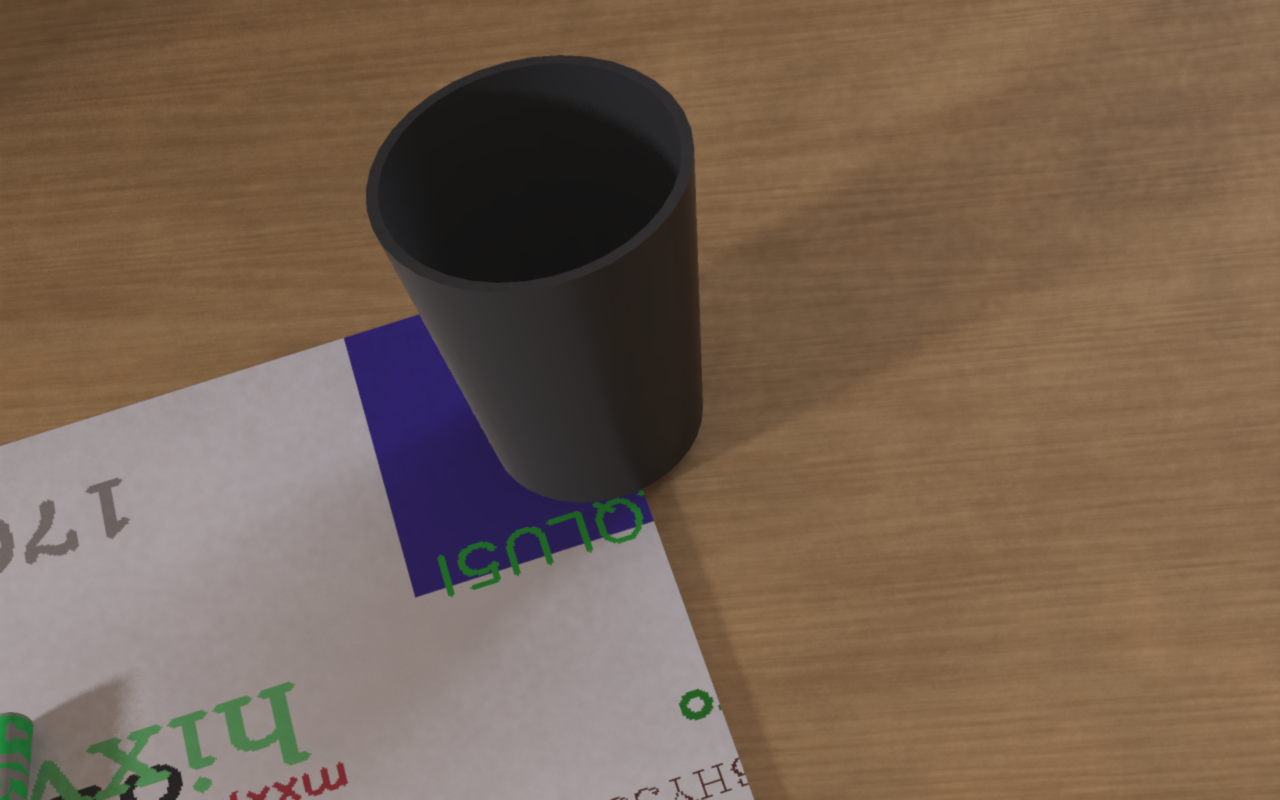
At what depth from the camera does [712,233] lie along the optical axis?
792mm

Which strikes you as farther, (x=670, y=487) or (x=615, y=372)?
(x=670, y=487)

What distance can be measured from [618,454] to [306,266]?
0.459ft

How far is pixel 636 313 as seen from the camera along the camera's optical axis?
0.677 m

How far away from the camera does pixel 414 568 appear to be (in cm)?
72.8

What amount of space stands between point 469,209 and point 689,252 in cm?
6.8

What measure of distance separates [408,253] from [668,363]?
69 mm

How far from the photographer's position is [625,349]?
2.245 feet

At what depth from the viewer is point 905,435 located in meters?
0.733

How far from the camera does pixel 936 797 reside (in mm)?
660

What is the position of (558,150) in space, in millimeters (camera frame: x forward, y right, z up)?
(723, -21, 63)

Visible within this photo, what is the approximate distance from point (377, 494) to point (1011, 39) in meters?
0.231

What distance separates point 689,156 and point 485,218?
75 millimetres

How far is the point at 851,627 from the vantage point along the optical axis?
69.6 centimetres

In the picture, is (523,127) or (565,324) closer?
(565,324)

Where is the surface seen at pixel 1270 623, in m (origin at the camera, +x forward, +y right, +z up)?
(0.676, 0.149, -0.053)

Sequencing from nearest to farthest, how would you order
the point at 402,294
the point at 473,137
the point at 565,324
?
the point at 565,324
the point at 473,137
the point at 402,294

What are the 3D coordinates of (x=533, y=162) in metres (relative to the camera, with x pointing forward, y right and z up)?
(0.726, -0.027, 0.060)

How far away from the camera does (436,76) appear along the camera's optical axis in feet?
2.806

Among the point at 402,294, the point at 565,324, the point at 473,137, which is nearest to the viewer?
the point at 565,324

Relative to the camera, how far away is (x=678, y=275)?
684mm

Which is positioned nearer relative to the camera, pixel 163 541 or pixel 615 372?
pixel 615 372

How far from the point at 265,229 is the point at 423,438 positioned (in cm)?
10.3
